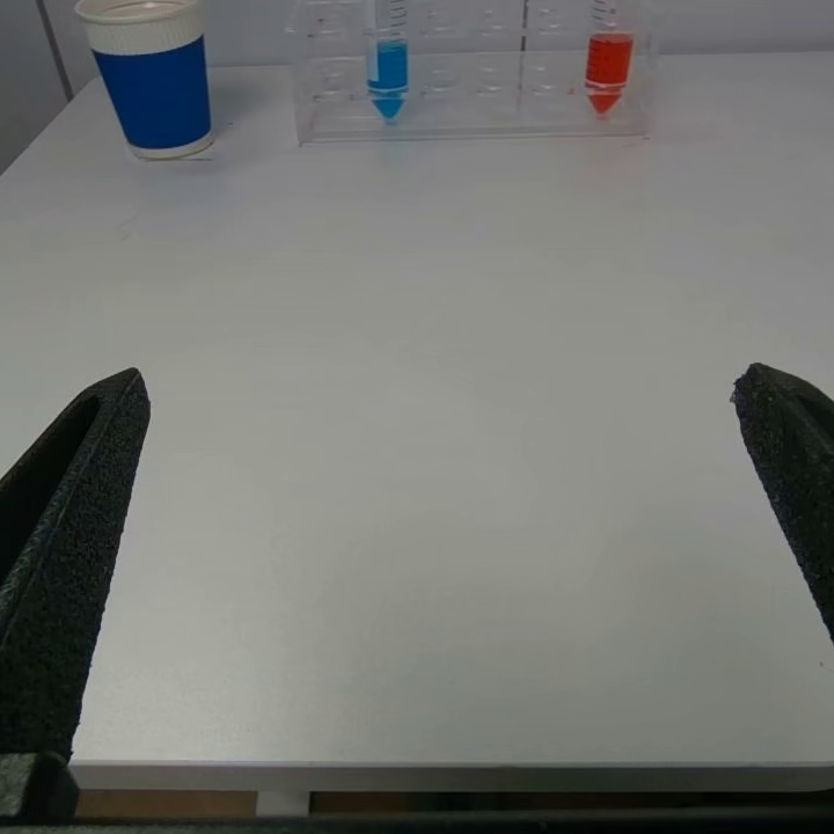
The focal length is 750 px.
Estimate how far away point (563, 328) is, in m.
0.346
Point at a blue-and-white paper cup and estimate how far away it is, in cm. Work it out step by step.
Position in the image: (165, 114)
Edge pixels: (105, 81), (206, 72)
Apparent size = sqrt((206 - 105)**2 + (81 - 72)**2) = 101 px
Physical size ~ 6.3 cm
Distance from the camera = focal length * physical size / apparent size = 750 * 6.3 / 101 = 46.8 cm
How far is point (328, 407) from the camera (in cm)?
31.3
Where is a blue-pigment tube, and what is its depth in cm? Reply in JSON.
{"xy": [381, 88], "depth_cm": 49.6}
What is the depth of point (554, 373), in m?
0.324
